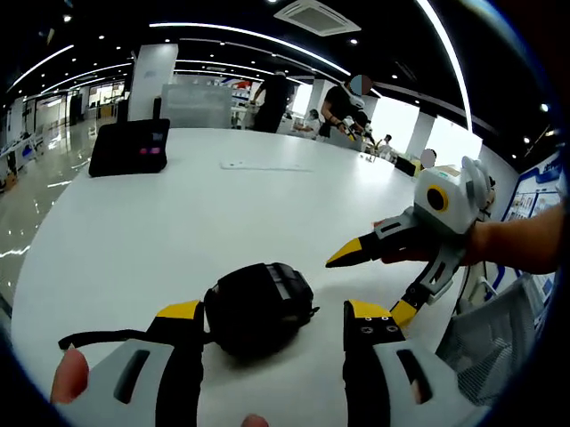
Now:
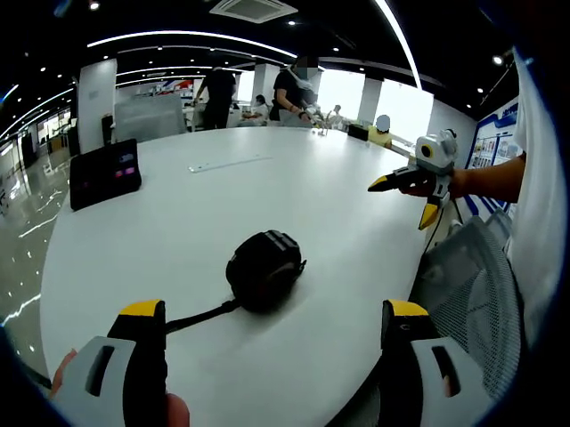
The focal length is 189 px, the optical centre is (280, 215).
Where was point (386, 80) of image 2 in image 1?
[438, 117]
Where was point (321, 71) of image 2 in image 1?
[378, 97]
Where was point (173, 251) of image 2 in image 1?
[167, 248]
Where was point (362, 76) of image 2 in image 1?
[417, 109]
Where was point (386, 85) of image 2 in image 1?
[438, 122]
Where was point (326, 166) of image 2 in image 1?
[368, 194]
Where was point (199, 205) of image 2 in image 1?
[216, 204]
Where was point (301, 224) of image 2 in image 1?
[326, 255]
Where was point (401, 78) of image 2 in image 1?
[453, 117]
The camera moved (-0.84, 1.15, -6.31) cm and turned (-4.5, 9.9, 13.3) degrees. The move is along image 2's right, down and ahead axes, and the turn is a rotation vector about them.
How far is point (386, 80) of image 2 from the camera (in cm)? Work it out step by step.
Match in image 1: (438, 117)
Lens distortion: too large to triangulate
Estimated depth ~ 367.2 cm
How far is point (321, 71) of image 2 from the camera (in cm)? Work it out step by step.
Match in image 1: (378, 97)
Lens distortion: too large to triangulate
Estimated depth ~ 479.6 cm
